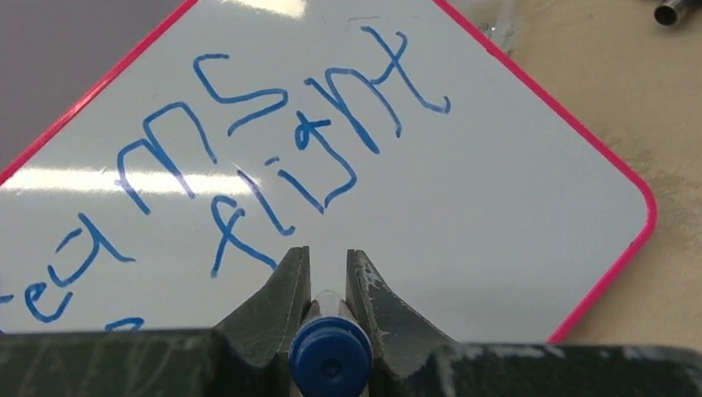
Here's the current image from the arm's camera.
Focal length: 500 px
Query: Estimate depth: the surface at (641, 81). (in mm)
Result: Maybe 377 mm.
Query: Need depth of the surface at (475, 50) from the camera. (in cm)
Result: Depth: 30 cm.
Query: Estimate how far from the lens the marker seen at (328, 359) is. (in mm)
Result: Looks like 78 mm.
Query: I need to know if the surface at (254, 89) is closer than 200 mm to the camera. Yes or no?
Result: No.
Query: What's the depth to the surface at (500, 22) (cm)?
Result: I'd say 49 cm.
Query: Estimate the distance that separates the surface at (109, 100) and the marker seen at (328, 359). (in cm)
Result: Estimated: 26 cm.
